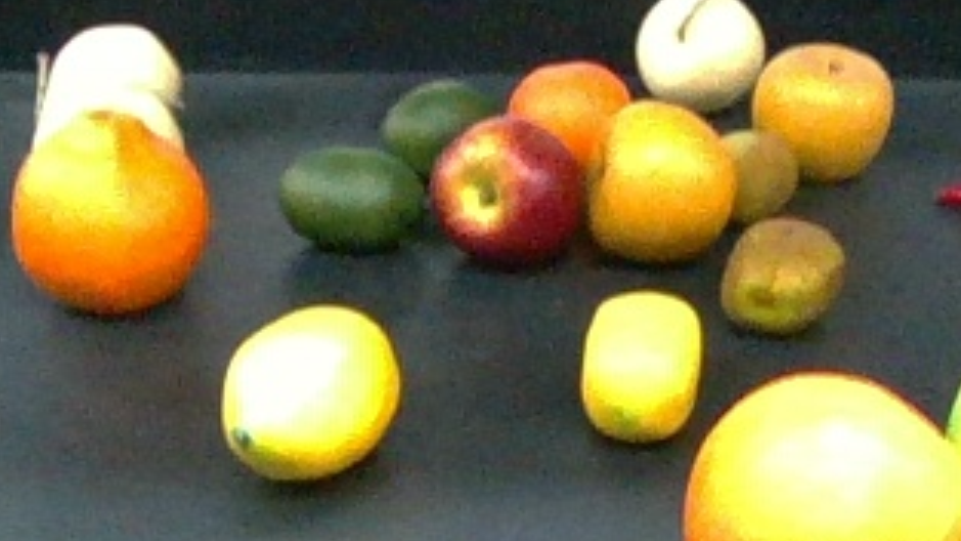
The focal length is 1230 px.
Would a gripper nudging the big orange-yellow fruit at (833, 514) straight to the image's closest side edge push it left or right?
right
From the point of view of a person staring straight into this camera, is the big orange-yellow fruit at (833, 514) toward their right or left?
left
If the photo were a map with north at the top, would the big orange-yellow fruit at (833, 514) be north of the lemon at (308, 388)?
no
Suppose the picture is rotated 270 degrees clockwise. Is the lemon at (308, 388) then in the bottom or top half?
bottom
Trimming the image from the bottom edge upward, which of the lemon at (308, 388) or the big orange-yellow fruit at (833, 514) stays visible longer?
the lemon
